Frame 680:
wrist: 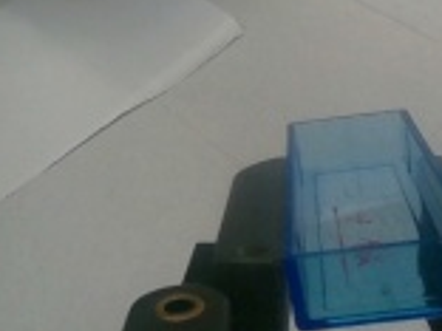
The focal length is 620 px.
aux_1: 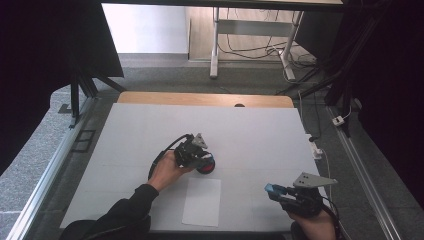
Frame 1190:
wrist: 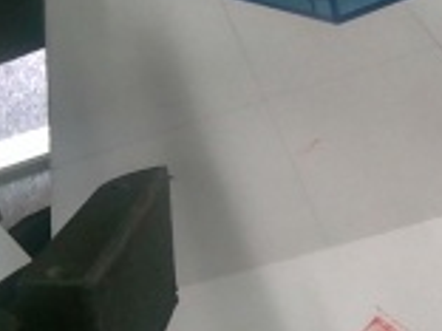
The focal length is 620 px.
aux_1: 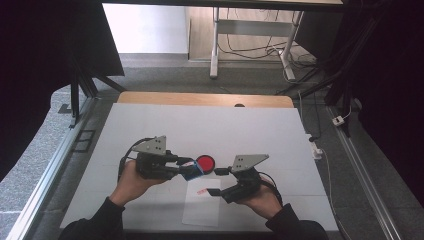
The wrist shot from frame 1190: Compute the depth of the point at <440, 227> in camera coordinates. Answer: Maybe 22.6 cm.
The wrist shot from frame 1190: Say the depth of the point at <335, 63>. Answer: The point at <335, 63> sits about 30.6 cm away.
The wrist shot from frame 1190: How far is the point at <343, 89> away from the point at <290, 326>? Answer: Best guess: 12.6 cm.
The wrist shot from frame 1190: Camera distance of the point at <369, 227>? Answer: 23.4 cm.
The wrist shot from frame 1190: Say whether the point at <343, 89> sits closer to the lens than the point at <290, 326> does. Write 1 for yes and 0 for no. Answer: 0
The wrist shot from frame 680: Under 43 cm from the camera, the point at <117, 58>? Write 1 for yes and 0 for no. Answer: 1
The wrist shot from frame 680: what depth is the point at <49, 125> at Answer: The point at <49, 125> sits about 26.1 cm away.
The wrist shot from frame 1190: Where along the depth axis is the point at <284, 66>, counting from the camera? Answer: It's about 31.2 cm away.
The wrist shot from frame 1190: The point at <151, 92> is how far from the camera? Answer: It's 32.4 cm away.
